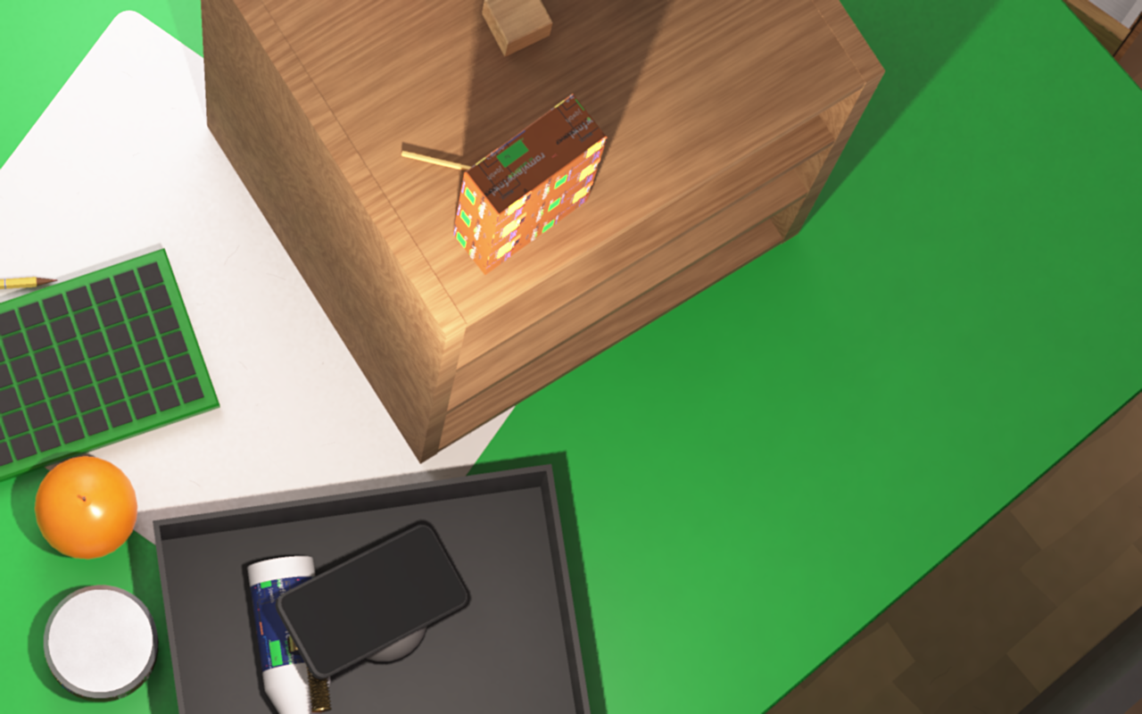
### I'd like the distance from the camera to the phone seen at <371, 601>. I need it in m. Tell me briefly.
Maybe 3.21 m.

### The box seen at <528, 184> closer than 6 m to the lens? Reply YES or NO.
YES.

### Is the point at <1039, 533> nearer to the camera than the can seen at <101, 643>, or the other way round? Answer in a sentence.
The closer one is the can seen at <101, 643>.

